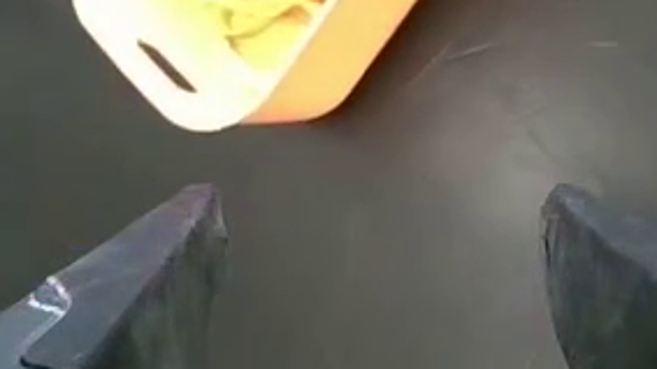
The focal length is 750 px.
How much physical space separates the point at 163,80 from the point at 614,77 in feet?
0.465

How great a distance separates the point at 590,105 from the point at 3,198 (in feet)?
0.896

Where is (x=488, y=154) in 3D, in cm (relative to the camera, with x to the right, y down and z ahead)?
(5.1, -1.0, 24.3)

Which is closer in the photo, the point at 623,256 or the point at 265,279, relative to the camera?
the point at 623,256

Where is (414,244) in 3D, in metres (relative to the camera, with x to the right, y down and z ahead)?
(0.028, 0.019, 0.255)

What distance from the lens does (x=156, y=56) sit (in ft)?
0.878

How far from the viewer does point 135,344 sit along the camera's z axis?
2.81 inches

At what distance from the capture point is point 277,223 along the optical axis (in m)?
0.282

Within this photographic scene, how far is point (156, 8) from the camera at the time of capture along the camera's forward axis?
27.7 centimetres

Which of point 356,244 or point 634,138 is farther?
point 356,244

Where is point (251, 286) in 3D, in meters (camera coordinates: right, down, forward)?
(-0.029, 0.037, 0.286)

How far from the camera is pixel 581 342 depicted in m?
0.095

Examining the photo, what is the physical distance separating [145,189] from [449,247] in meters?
0.135

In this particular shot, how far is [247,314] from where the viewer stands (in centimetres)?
28.7

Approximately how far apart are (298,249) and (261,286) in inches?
0.84

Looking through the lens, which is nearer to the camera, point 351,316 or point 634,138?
point 634,138

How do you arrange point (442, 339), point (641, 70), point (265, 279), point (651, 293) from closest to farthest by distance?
point (651, 293) → point (641, 70) → point (442, 339) → point (265, 279)

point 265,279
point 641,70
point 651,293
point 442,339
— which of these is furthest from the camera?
point 265,279

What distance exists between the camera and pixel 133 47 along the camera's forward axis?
0.254m

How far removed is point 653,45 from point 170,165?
0.615 ft

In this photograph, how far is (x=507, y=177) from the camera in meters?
0.240

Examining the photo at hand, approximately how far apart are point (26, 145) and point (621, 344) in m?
0.325

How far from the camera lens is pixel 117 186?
0.324 metres
